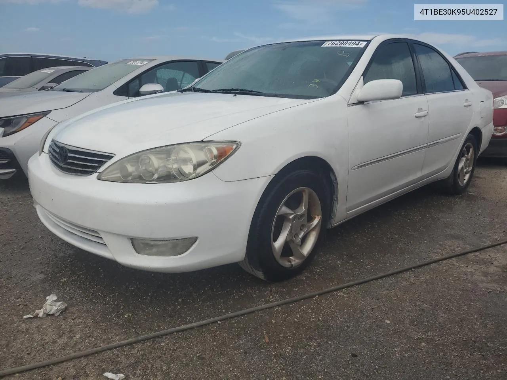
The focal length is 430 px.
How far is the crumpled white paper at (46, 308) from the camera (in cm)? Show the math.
Opposite edges: (24, 319), (54, 294)
Actual span ≈ 19.9 cm
Span in pixels = √((54 − 24)² + (319 − 294)²) = 39 px
Distance from the camera = focal length × actual span / span in pixels = 430 × 19.9 / 39 = 219.4 cm
